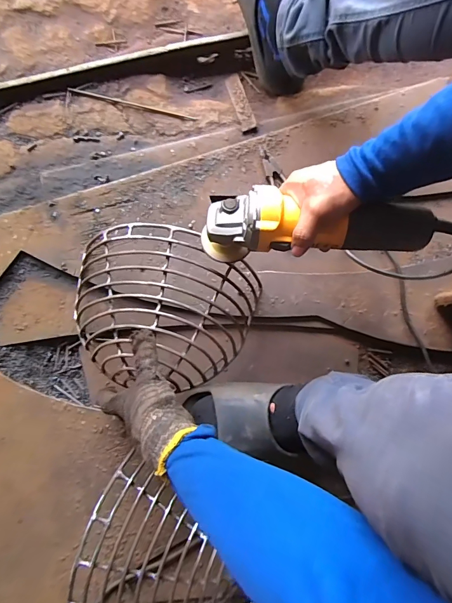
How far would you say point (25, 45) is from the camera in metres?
0.65

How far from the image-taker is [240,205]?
1.450ft

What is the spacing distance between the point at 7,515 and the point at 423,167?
0.70 m

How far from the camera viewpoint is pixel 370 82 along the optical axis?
0.67 metres

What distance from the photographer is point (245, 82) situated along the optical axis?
26.27 inches

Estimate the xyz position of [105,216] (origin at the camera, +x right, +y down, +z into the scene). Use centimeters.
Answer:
(-19.0, -13.4, 58.0)

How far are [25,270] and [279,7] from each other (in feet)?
1.82

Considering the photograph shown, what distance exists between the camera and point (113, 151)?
62.5 cm

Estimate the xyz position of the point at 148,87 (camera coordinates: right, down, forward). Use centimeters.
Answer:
(-13.4, -37.1, 63.4)

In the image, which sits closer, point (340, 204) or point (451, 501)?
point (451, 501)

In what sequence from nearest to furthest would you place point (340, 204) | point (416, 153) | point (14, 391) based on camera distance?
1. point (416, 153)
2. point (340, 204)
3. point (14, 391)

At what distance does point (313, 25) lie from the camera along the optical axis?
50.9 centimetres

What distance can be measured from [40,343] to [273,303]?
371 millimetres

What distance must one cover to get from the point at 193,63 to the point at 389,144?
46.2cm

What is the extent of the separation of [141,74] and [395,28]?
0.41 meters

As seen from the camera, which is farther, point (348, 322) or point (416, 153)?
point (348, 322)

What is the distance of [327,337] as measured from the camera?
60.4cm

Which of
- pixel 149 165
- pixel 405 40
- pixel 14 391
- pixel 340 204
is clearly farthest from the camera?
pixel 149 165

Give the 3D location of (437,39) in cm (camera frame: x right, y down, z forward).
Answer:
(24.7, -30.7, 42.9)

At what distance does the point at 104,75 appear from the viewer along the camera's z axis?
0.63 meters

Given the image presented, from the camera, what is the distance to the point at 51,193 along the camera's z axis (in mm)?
603

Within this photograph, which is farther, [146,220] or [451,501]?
[146,220]

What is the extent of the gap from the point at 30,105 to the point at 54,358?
1.406ft
